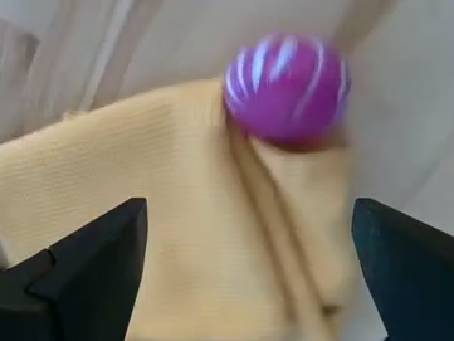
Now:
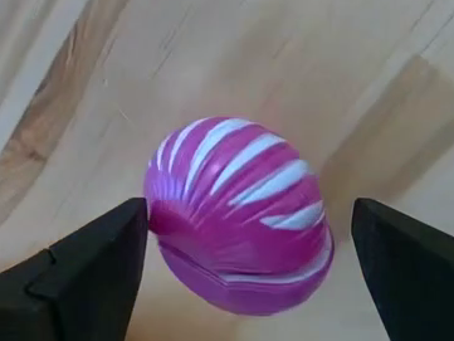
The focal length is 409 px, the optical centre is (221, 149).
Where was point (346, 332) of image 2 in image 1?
[405, 85]
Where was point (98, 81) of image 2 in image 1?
out of view
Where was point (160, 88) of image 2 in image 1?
out of view
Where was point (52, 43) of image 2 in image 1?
out of view
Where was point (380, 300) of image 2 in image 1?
on the gripper
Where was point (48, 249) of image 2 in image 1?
on the gripper
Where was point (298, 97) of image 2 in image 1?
out of view
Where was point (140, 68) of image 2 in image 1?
out of view
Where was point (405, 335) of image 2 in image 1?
on the gripper
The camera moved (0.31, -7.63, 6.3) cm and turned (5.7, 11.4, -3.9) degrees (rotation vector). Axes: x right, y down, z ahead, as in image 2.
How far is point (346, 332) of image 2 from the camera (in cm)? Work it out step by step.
In image 1: (405, 85)
Lens distortion: small
With the camera's turn undone = (405, 85) rotated by (-5.7, -11.4, 3.9) degrees = (315, 138)
Parallax in y = 138 − 332 = -194 px
Pixels from centre = 138 − 149 = -11 px
Depth = (focal length × move down − pixels from centre × move ahead) / parallax = (409 × (-7.63) − (-11) × 6.3) / (-194) = (-3120.67 − (-69.3)) / (-194) = -3051.37 / (-194) = 15.7 cm
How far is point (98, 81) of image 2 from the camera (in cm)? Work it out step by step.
In image 1: out of view, so can't triangulate
Depth by eye ≈ 13.6 cm
